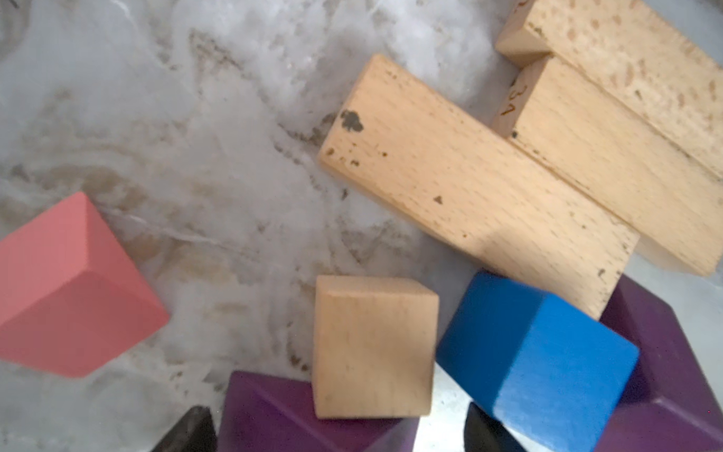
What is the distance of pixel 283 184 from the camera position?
94 mm

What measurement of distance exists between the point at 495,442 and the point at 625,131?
0.080m

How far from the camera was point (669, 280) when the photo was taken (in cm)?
12.2

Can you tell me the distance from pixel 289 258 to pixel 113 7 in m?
0.073

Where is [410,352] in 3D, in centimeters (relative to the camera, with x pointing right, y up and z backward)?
(1.1, -2.8, -8.7)

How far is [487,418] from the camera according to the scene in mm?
87

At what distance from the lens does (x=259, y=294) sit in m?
0.095

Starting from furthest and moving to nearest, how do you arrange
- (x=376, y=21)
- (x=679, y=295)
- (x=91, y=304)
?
(x=679, y=295) → (x=376, y=21) → (x=91, y=304)

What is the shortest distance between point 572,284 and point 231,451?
0.319ft

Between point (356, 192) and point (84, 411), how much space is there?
0.089 m

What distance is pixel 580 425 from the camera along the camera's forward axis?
8.2 cm

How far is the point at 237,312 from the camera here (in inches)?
3.72

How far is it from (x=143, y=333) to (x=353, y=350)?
0.054m

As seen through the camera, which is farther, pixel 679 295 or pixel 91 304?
pixel 679 295

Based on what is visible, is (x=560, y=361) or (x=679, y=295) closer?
(x=560, y=361)

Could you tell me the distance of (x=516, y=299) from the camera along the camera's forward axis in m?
0.087

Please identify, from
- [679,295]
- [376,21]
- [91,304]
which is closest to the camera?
[91,304]

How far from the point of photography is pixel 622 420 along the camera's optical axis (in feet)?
0.310

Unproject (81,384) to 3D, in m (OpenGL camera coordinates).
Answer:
(-0.072, -0.038, -0.088)

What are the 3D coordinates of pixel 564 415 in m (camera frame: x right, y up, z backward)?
(0.044, -0.039, -0.081)

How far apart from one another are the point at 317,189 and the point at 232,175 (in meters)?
0.023

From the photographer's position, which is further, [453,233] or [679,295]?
[679,295]

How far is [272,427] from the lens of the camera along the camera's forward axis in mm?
85
